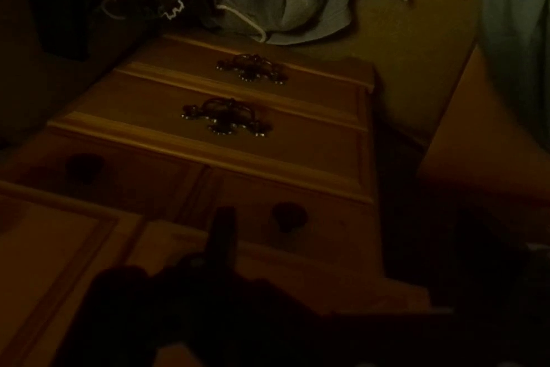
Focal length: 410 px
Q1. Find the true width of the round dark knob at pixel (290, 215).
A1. 2.8 centimeters

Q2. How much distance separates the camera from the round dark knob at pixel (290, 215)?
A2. 35.5 centimeters

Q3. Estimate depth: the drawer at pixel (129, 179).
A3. 38.3 centimeters

